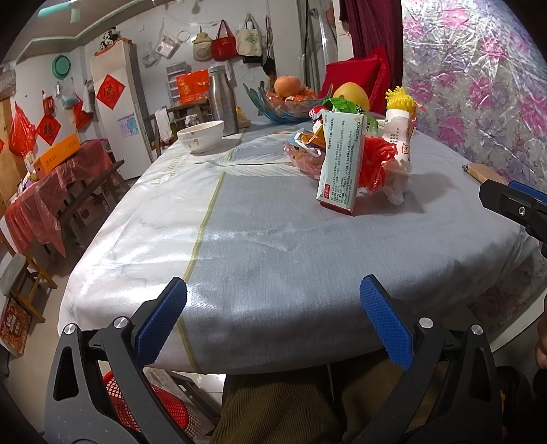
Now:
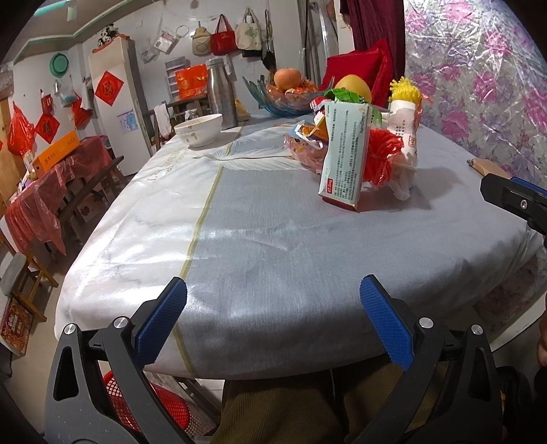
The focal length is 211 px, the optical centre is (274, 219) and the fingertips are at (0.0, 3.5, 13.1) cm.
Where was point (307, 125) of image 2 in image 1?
[306, 133]
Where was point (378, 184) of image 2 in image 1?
[372, 189]
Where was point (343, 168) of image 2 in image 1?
[339, 174]
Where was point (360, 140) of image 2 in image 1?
[355, 148]
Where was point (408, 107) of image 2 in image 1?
[402, 115]
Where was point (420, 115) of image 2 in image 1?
[415, 123]
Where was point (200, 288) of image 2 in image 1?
[204, 285]
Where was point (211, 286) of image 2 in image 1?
[215, 283]
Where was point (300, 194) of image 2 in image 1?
[299, 198]
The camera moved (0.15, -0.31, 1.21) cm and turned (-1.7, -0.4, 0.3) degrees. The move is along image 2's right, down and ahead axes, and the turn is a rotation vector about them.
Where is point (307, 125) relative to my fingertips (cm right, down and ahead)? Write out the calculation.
Same point in image 1: (306, 133)
Lens distortion: small
With the camera's turn undone = (306, 133) rotated by (1.7, 0.4, -0.3) degrees = (307, 125)
Disparity in x = 307 - 307 = 0 px, too small to triangulate
Estimated depth ≈ 26.4 cm
Right of the camera ≈ 4.4 cm
Down from the camera ≈ -12.7 cm
Offset = (right, down, depth) - fingertips = (4.4, -12.7, 26.4) - (0.0, 3.5, 13.1) = (4.4, -16.2, 13.3) cm
Between the fingers? no
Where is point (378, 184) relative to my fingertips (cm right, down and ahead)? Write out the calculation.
Same point in image 1: (372, 189)
Lens distortion: too large to triangulate
Estimated depth ≈ 19.0 cm
Right of the camera ≈ 10.3 cm
Down from the camera ≈ -3.5 cm
Offset = (right, down, depth) - fingertips = (10.3, -3.5, 19.0) - (0.0, 3.5, 13.1) = (10.3, -7.0, 5.9) cm
Between the fingers? no
